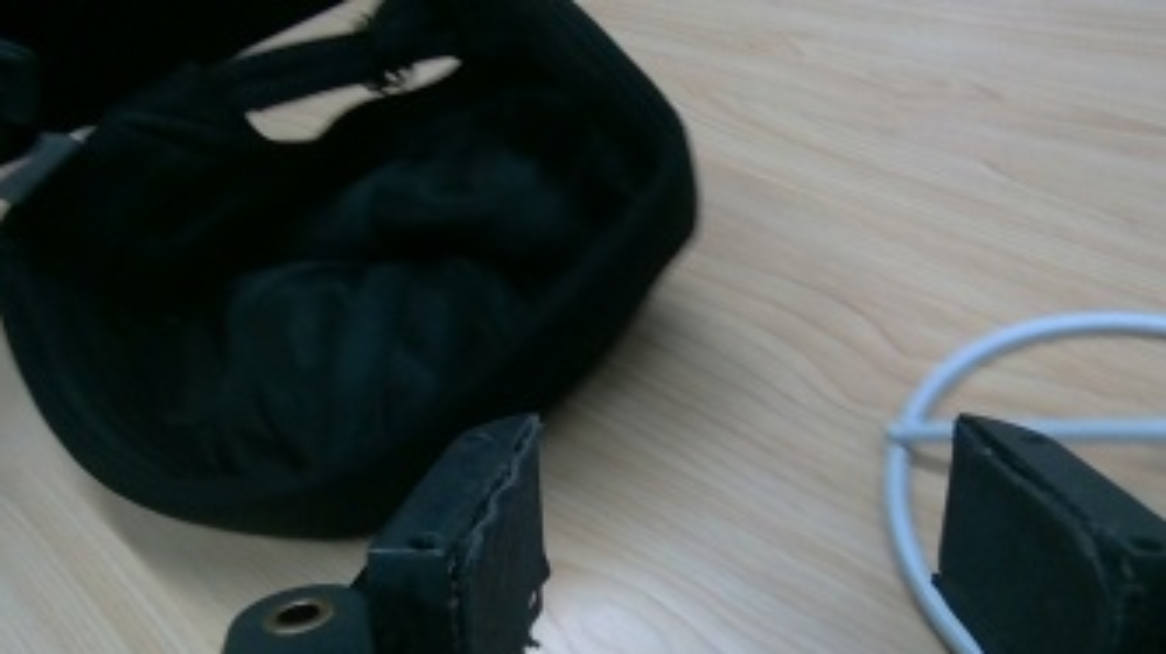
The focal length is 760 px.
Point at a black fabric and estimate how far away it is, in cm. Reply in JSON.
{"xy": [285, 306], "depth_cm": 23.8}
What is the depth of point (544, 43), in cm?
23.3
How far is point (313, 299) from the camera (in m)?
0.238
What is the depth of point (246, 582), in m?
0.205
